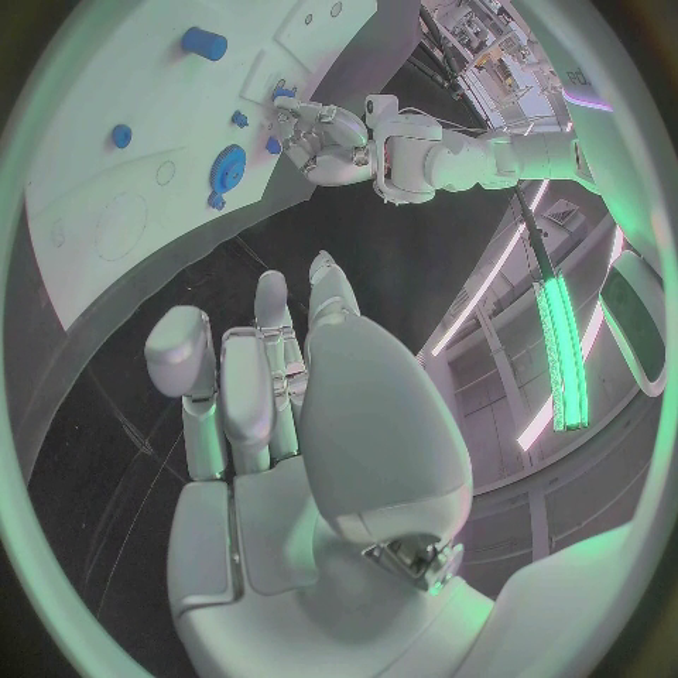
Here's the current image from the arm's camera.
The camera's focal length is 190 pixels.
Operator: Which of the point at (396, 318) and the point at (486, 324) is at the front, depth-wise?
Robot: The point at (396, 318).
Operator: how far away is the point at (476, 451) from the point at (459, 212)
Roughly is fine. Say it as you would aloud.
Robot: Two hundred thirty-five centimetres.
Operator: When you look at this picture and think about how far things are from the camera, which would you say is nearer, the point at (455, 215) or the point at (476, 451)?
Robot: The point at (455, 215).
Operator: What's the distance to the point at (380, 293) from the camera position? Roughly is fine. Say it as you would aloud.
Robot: One hundred nineteen centimetres.
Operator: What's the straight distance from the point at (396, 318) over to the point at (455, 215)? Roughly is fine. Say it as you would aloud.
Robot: Seventy-one centimetres.
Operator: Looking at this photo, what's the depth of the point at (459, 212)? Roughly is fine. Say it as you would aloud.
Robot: One hundred centimetres.
